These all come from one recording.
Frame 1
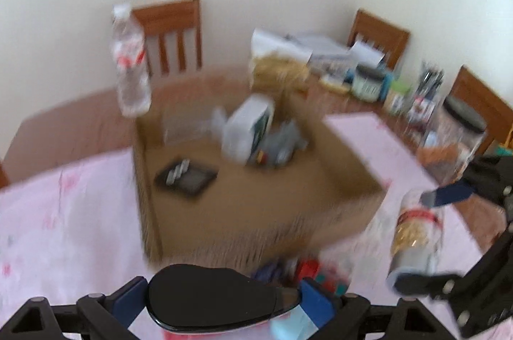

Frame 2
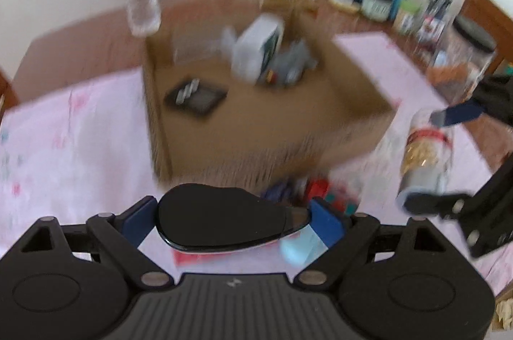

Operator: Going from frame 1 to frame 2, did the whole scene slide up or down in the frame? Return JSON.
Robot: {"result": "up"}
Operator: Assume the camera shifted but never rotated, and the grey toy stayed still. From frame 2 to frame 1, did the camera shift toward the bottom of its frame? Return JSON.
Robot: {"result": "no"}
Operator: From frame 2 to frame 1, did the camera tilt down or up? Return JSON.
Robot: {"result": "up"}
